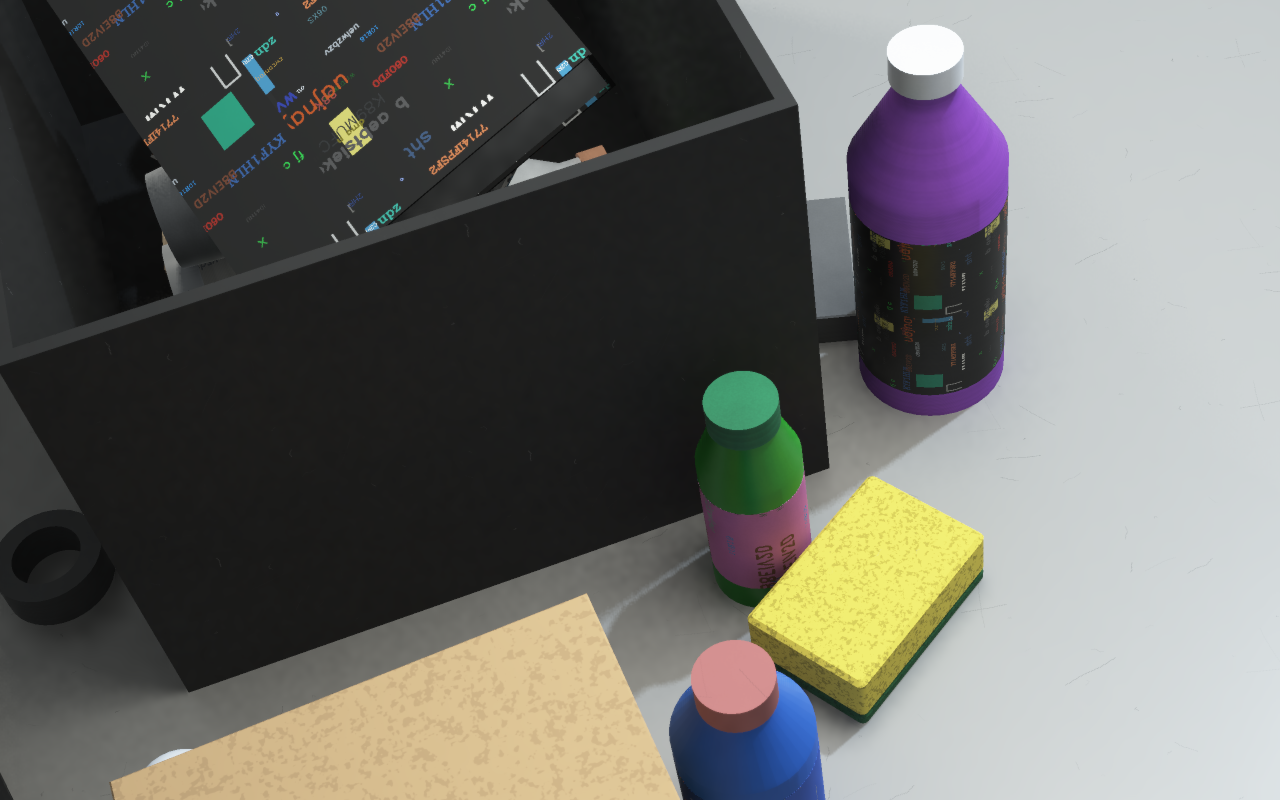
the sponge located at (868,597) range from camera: 79 cm
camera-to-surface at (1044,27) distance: 105 cm
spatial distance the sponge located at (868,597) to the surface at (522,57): 26 cm
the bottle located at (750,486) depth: 77 cm
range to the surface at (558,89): 76 cm
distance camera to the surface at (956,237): 80 cm
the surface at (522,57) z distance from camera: 75 cm
